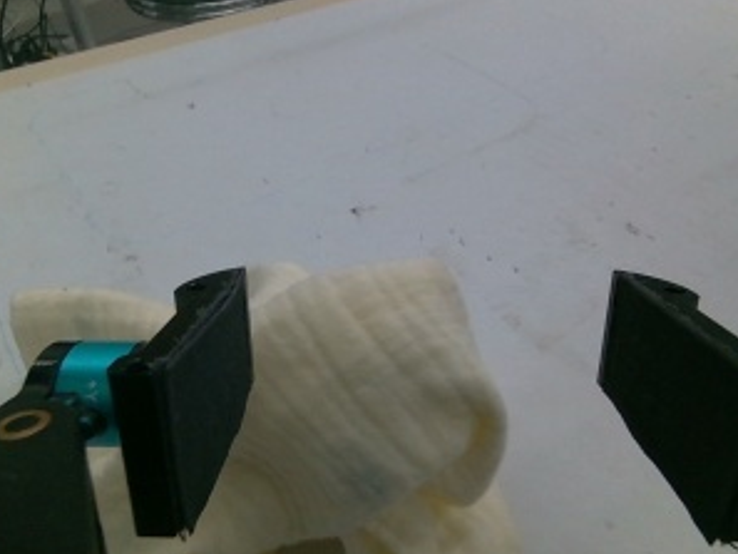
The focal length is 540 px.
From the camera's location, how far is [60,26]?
5.122 feet

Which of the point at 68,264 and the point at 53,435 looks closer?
the point at 53,435

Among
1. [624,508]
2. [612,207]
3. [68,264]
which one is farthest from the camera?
[612,207]

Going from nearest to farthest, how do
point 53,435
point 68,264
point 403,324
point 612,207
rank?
point 53,435 < point 403,324 < point 68,264 < point 612,207

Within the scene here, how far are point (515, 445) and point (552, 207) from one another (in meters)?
0.147

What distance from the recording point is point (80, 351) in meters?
0.078

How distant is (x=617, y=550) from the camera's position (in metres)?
0.176

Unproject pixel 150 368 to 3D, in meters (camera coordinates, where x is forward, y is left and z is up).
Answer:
(0.068, 0.027, -0.012)

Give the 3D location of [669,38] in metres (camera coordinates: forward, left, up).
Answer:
(0.452, -0.255, 0.203)

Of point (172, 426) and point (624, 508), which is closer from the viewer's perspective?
point (172, 426)

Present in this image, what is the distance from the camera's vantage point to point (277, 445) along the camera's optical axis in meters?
0.126

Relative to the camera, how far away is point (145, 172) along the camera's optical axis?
0.314m

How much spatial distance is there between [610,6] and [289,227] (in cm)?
41.1

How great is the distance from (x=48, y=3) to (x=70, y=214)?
5.338 ft

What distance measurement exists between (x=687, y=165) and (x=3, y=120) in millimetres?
434

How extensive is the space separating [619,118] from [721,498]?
345 mm

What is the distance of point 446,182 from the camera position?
310 millimetres

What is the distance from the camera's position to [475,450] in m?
0.135

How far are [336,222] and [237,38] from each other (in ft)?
0.795

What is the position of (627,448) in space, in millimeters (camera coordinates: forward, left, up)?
(200, -97, -65)

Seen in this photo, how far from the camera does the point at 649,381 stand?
0.286 feet

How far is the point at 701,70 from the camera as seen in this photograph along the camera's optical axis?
41.1 centimetres

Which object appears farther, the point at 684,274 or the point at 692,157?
the point at 692,157
